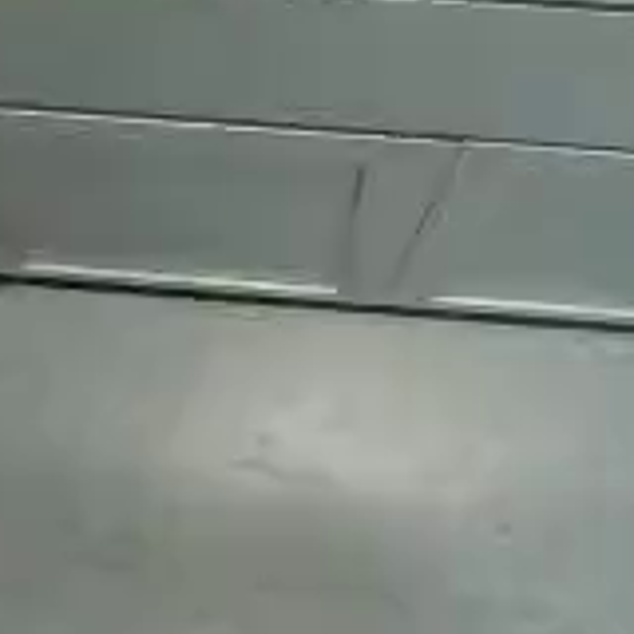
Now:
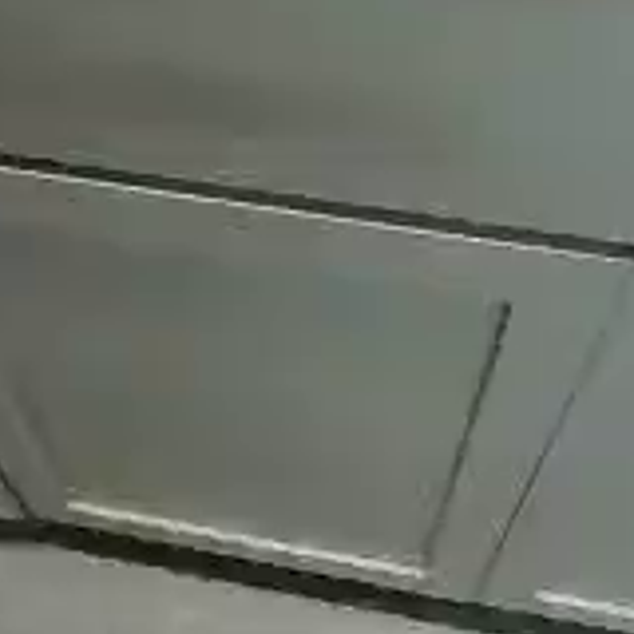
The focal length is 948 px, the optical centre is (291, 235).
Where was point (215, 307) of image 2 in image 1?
[113, 167]
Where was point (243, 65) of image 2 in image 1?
[91, 52]
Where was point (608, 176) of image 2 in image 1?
[428, 103]
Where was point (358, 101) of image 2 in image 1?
[201, 69]
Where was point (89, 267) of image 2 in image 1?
out of view
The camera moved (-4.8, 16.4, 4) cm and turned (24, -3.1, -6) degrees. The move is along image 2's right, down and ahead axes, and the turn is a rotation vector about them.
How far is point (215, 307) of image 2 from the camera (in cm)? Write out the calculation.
In image 1: (113, 167)
Lens distortion: small
With the camera's turn undone = (113, 167) rotated by (-24, 3.1, 6) degrees = (145, 559)
Disparity in y = 559 − 307 = 252 px
Pixels from centre = 559 − 235 = 324 px
Depth = (focal length × move down − pixels from centre × move ahead) / disparity = (948 × 16.4 − 324 × 4) / 252 = (15547.2 − 1296) / 252 = 14251.2 / 252 = 56.6 cm
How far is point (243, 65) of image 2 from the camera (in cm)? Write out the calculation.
In image 1: (91, 52)
Lens distortion: small
With the camera's turn undone = (91, 52) rotated by (-24, 3.1, 6) degrees = (143, 437)
Disparity in y = 437 − 65 = 372 px
Pixels from centre = 437 − 235 = 202 px
Depth = (focal length × move down − pixels from centre × move ahead) / disparity = (948 × 16.4 − 202 × 4) / 372 = (15547.2 − 808) / 372 = 14739.2 / 372 = 39.6 cm
